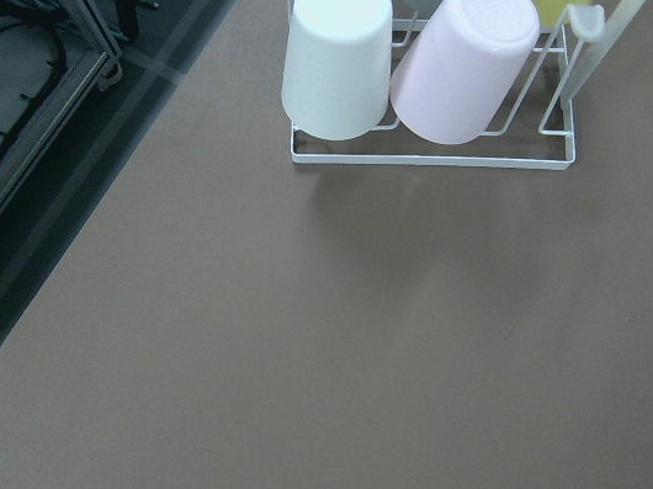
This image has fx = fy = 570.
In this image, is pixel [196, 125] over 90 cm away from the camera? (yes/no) no
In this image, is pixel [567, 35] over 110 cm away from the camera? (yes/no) no
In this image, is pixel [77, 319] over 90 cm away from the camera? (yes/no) no
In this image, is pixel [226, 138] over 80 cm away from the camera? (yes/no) no
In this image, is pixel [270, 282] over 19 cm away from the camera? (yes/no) yes
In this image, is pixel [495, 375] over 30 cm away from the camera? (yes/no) yes
